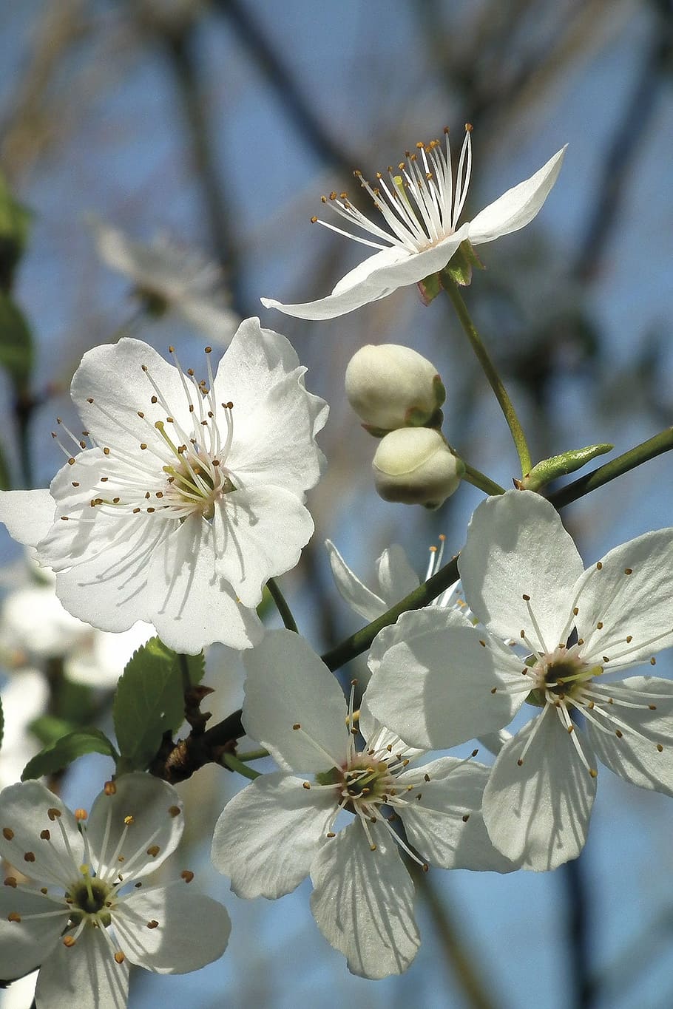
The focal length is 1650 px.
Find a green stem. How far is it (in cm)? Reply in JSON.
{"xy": [489, 375], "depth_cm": 11.7}
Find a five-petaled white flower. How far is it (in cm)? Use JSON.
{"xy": [359, 788], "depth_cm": 11.9}
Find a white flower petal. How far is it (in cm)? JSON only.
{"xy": [376, 279], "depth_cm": 11.6}
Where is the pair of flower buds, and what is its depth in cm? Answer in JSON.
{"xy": [404, 423], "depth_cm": 11.5}
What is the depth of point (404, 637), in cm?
10.8
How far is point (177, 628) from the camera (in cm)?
11.2
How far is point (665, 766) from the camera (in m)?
0.114
